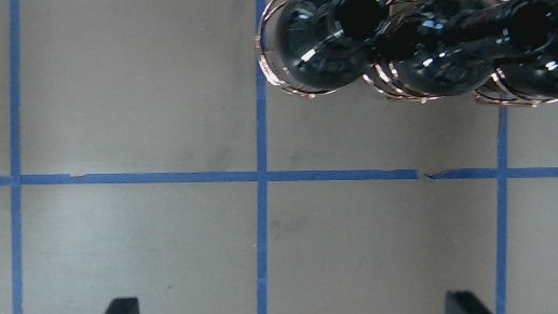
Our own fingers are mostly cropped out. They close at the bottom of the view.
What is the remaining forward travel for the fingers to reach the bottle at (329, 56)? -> Looks like 15.8 centimetres.
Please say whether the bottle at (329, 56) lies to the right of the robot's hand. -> Yes
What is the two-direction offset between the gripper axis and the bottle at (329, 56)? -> Move 3.6 centimetres to the right and 8.4 centimetres up.
